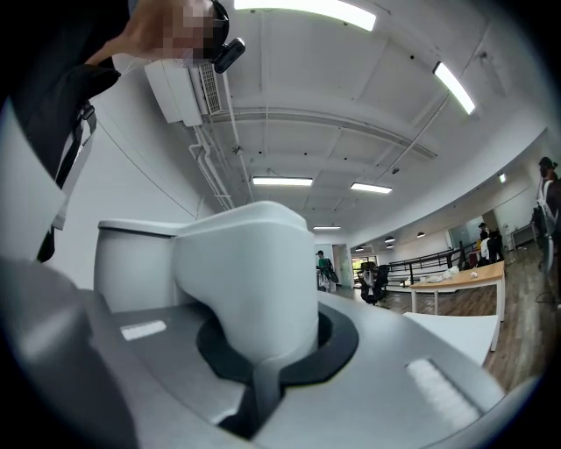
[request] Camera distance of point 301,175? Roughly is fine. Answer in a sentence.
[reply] Point 301,175 sits 3.5 metres from the camera.
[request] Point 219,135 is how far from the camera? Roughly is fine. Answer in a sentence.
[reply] The image puts point 219,135 at a depth of 2.2 metres.
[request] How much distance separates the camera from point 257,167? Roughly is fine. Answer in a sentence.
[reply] In this image, the depth of point 257,167 is roughly 3.1 metres.
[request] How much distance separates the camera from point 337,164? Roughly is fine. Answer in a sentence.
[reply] From the lens, point 337,164 is about 3.0 metres away.
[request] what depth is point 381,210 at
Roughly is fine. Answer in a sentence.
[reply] From the viewpoint of this photo, point 381,210 is 4.1 metres away.
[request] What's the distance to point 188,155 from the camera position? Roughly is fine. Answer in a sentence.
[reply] The depth at point 188,155 is 2.0 metres.
